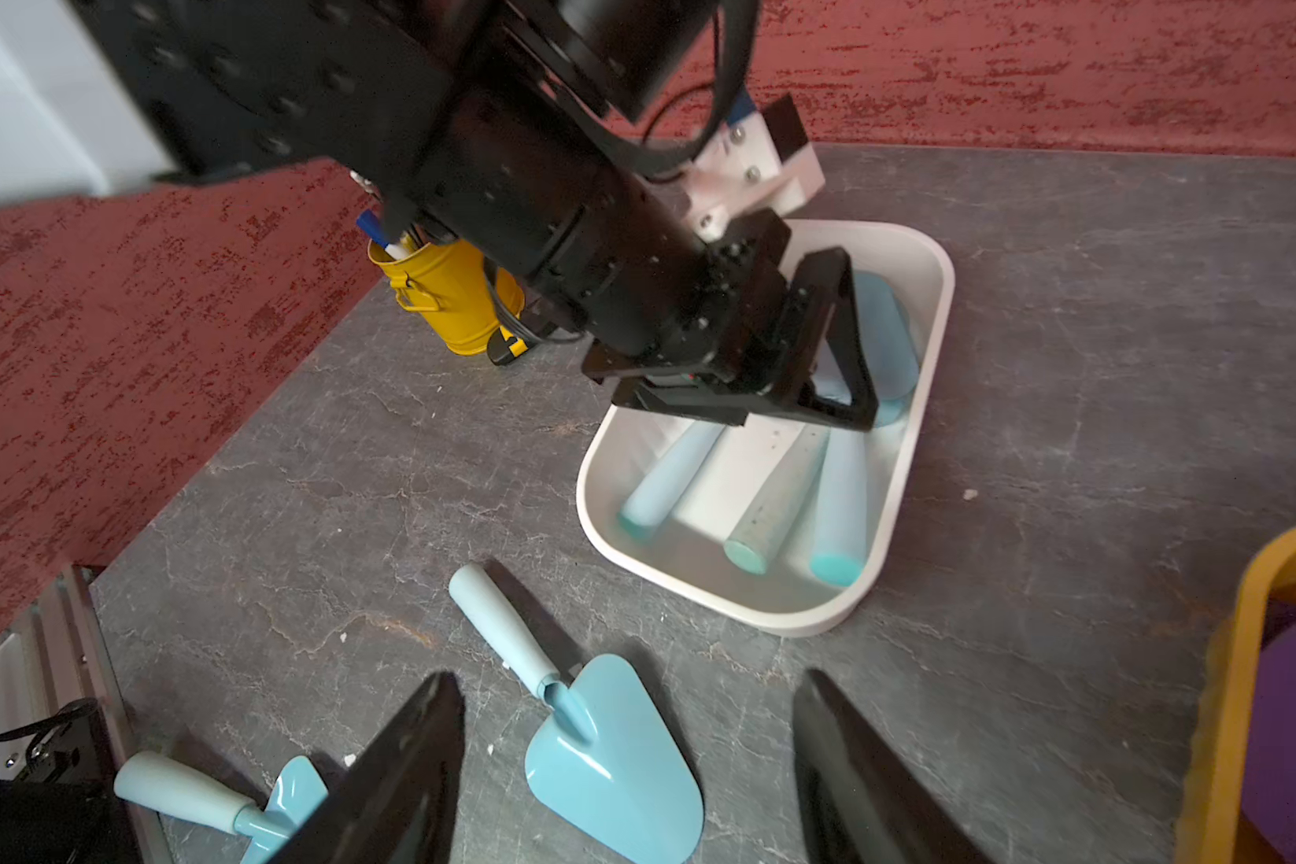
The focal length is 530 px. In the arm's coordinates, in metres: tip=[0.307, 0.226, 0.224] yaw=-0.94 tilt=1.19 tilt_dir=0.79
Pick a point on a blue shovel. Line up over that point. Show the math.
Blue shovel: at (606, 768)
Going straight down, the gripper lands at: (785, 814)
Gap right in the image ≈ -0.081 m
Gap up in the image ≈ 0.017 m
Image right, in the arm's axes = (cos(yaw), sin(yaw)) = (cos(-0.94), sin(-0.94)) = (0.590, -0.808)
Image up, in the arm's axes = (-sin(yaw), cos(yaw)) = (0.808, 0.590)
Move = gap right * image right + gap up * image up = -0.081 * (0.590, -0.808) + 0.017 * (0.808, 0.590) = (-0.034, 0.075) m
New position = tip + move = (0.307, 0.226) + (-0.034, 0.075) = (0.273, 0.301) m
Distance to move = sqrt((-0.034)^2 + 0.075^2) = 0.082 m
Lined up to begin with (within 0.02 m)? 0.082 >= 0.02, so no
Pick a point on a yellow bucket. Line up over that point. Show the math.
Yellow bucket: at (437, 279)
Going straight down, the gripper lands at: (785, 814)
Gap right in the image ≈ -0.211 m
Gap up in the image ≈ 0.339 m
Image right, in the arm's axes = (cos(yaw), sin(yaw)) = (cos(-0.94), sin(-0.94)) = (0.590, -0.808)
Image up, in the arm's axes = (-sin(yaw), cos(yaw)) = (0.808, 0.590)
Move = gap right * image right + gap up * image up = -0.211 * (0.590, -0.808) + 0.339 * (0.808, 0.590) = (0.149, 0.370) m
New position = tip + move = (0.307, 0.226) + (0.149, 0.370) = (0.456, 0.596) m
Distance to move = sqrt(0.149^2 + 0.370^2) = 0.399 m
Lined up to begin with (within 0.02 m)? 0.399 >= 0.02, so no
